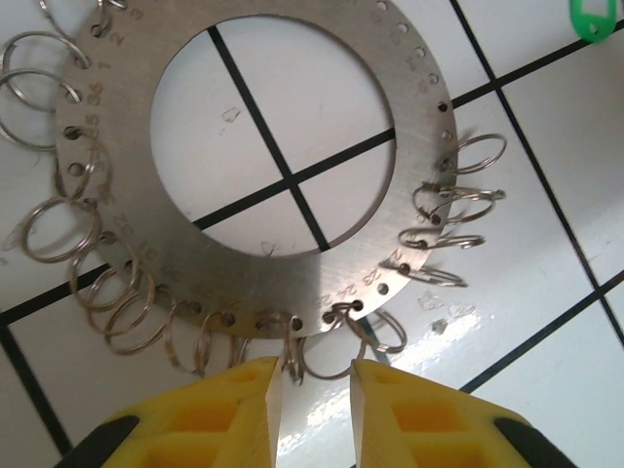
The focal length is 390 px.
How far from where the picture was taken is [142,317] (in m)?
0.121

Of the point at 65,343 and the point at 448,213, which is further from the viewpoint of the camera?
the point at 448,213

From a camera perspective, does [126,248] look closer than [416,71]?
Yes

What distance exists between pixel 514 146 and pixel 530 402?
0.341ft

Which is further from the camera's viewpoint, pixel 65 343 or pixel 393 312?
pixel 393 312

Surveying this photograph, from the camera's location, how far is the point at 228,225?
5.15 inches

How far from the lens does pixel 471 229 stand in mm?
153

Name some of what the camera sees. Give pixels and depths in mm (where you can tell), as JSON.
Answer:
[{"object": "keyring", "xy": [146, 244]}, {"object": "plate", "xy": [429, 117], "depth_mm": 150}]

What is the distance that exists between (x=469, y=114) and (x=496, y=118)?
0.013 metres

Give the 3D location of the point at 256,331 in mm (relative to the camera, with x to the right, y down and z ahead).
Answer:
(-18, 31, 127)

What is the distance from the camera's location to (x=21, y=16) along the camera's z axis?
0.122 m

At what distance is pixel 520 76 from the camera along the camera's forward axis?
6.52 inches

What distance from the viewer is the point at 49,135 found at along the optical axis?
12.1 cm

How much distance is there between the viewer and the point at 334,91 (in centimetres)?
14.5

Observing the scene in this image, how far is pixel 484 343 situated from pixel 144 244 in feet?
0.424

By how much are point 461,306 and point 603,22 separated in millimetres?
150

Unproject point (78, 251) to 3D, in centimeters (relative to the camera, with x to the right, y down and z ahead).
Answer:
(-7.2, 0.5, 11.9)

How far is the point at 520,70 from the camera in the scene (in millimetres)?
166
